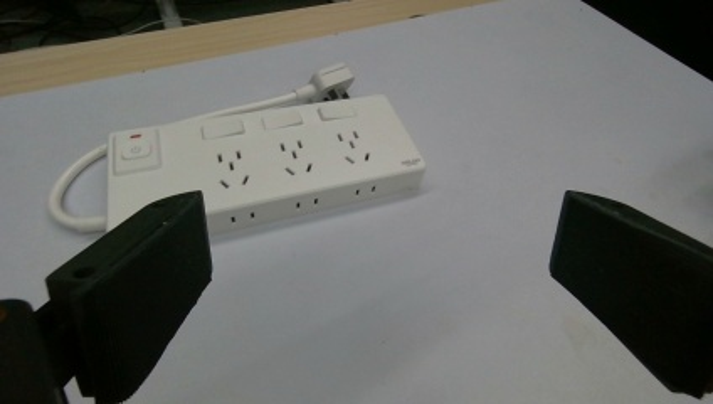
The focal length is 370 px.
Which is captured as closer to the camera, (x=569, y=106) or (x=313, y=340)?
(x=313, y=340)

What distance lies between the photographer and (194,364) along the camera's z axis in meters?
0.200

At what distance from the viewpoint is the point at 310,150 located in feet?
0.874

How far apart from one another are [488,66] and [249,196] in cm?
30.7

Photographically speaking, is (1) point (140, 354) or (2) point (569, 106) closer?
(1) point (140, 354)

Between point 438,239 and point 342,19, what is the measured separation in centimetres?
33.7

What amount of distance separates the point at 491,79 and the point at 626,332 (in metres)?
0.359

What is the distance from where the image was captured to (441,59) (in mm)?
398

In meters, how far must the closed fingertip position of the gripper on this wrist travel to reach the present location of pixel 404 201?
0.171

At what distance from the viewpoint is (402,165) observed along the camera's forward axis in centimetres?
26.8

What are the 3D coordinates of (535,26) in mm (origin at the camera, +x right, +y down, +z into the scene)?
(231, -228, 468)

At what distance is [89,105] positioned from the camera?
30.0 cm

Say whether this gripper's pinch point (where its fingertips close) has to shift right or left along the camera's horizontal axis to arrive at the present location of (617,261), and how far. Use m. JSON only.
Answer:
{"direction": "right", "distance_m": 0.046}

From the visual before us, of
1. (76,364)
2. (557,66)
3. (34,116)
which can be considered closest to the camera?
(76,364)

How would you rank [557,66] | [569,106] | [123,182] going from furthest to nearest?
[557,66] → [569,106] → [123,182]

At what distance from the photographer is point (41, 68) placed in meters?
0.350

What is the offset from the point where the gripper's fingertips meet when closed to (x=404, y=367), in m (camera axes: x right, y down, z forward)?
(0.018, 0.094, 0.101)

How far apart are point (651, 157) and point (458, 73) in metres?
0.203

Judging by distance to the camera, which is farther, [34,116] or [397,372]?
[34,116]

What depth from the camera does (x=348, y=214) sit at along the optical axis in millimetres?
268

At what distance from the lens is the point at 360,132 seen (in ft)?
0.928

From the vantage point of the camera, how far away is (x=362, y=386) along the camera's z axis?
20.4 cm

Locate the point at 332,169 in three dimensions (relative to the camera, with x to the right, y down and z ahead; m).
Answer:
(-0.017, -0.023, 0.259)

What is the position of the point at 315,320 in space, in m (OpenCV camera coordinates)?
(-0.025, 0.072, 0.221)

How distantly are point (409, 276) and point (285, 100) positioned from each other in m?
0.174

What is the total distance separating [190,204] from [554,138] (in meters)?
0.349

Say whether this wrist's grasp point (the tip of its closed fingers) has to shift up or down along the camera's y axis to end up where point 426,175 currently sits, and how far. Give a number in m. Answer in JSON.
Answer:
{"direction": "up", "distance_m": 0.023}
